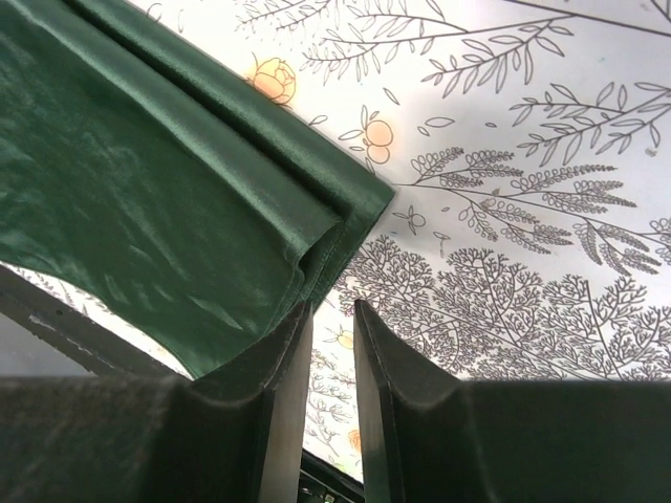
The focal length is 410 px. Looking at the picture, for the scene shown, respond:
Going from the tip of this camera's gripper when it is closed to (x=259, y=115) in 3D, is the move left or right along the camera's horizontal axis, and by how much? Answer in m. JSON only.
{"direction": "left", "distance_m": 0.027}

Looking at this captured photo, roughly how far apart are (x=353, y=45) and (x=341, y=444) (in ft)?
0.875

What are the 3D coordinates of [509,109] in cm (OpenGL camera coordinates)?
(5.2, 4.4, -12.3)

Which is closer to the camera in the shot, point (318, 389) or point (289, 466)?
point (289, 466)

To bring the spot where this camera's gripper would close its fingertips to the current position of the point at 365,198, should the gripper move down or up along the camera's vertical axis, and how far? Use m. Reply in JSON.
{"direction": "up", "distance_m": 0.040}

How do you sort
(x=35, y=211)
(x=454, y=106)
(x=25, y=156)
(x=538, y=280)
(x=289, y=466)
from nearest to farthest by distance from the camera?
(x=289, y=466)
(x=454, y=106)
(x=538, y=280)
(x=25, y=156)
(x=35, y=211)

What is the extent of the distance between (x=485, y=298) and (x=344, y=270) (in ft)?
0.210

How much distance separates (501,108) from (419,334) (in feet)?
0.362

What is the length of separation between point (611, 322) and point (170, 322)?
0.270 m

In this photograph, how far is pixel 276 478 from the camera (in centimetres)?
8.6

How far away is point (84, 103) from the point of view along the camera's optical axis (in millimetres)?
199

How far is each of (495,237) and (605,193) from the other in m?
0.037

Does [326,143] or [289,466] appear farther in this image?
[326,143]

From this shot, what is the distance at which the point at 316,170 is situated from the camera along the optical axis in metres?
0.153

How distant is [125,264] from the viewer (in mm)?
280

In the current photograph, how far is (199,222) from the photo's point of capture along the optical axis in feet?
0.714

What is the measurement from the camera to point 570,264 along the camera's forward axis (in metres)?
0.143

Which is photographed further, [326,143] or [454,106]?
[326,143]

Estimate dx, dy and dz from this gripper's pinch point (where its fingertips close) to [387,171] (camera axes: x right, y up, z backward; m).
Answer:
(0.021, 0.051, -0.004)

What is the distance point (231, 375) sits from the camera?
0.264 ft

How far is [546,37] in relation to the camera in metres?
0.109

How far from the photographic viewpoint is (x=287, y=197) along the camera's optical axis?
0.481 ft

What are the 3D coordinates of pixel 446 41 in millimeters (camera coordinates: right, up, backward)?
(32, 63, -120)

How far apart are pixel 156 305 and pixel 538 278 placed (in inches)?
9.84

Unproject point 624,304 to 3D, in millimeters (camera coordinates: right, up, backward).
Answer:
(101, -17, -143)

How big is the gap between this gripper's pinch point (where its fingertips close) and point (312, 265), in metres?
0.042

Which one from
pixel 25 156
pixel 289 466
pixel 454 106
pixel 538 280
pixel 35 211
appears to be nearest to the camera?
pixel 289 466
